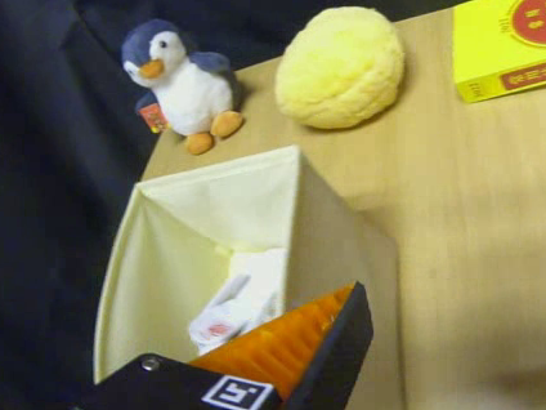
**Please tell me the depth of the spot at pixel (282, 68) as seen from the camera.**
48.2 centimeters

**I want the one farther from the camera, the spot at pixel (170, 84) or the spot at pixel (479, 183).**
The spot at pixel (170, 84)

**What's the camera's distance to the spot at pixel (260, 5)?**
75.9 centimeters

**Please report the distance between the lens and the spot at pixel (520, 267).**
30.8 centimeters

